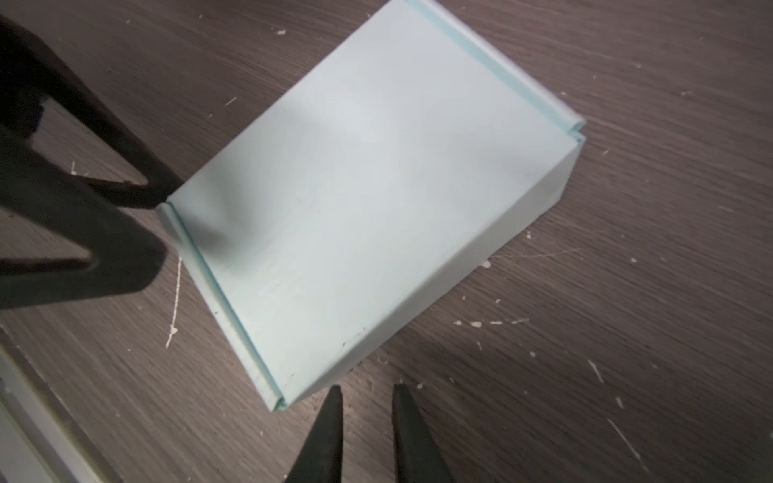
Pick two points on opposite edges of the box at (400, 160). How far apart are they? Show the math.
Actual size ≈ 15.3 cm
Edges: (214, 316), (516, 65)
Size in the image = √((516 - 214)² + (316 - 65)²) = 393 px
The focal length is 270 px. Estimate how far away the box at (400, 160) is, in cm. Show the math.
Depth = focal length · actual size / size in the image = 270 · 15.3 / 393 = 10.5 cm
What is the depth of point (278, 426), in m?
0.136
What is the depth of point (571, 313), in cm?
12.4
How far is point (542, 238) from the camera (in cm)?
13.3
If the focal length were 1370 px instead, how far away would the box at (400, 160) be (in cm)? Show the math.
Depth = focal length · actual size / size in the image = 1370 · 15.3 / 393 = 53.3 cm
